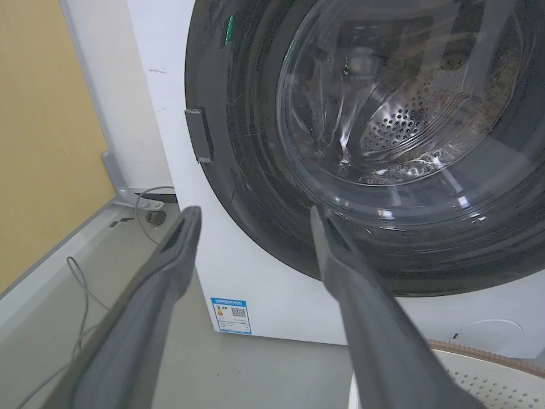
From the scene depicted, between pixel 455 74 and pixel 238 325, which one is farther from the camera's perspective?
pixel 238 325

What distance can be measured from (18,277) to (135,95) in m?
0.61

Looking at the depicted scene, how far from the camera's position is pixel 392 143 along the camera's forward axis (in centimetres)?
36.4

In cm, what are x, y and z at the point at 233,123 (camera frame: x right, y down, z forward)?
(-4.4, -9.0, 30.5)

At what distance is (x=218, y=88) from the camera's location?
281mm

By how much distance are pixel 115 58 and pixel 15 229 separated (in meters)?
0.56

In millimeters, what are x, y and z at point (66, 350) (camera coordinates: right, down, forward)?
(-461, 328, 592)

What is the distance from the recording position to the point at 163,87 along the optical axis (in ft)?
1.02

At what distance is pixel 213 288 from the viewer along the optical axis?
0.50 m

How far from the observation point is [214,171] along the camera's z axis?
1.069 feet

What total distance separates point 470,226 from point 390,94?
0.19 meters

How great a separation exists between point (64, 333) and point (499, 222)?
866 mm

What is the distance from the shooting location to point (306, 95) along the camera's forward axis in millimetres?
325

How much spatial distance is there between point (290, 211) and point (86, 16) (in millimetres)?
870

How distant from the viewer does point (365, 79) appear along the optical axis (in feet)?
1.05

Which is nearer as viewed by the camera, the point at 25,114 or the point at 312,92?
the point at 312,92

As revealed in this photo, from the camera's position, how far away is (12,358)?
1.906 feet

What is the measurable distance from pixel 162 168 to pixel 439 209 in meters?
0.89

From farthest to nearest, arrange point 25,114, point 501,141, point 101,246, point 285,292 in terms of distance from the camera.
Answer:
point 101,246
point 25,114
point 285,292
point 501,141

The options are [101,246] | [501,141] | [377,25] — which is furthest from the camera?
[101,246]

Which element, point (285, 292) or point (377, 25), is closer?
point (377, 25)

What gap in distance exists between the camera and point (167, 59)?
295 millimetres

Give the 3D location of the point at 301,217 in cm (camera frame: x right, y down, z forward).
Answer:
(3.7, 1.7, 36.6)
